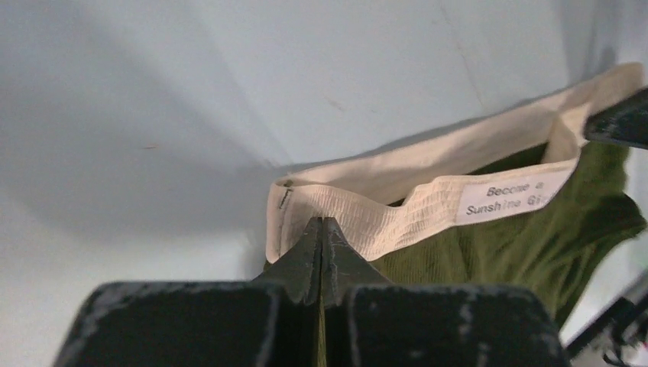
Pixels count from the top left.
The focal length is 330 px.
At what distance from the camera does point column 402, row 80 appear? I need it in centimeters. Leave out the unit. 14.6
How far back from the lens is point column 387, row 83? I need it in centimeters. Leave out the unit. 14.3
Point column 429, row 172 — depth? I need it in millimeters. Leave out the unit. 169
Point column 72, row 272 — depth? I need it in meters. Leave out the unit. 0.116
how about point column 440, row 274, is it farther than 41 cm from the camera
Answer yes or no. No.
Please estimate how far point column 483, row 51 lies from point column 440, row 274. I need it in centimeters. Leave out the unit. 12.4
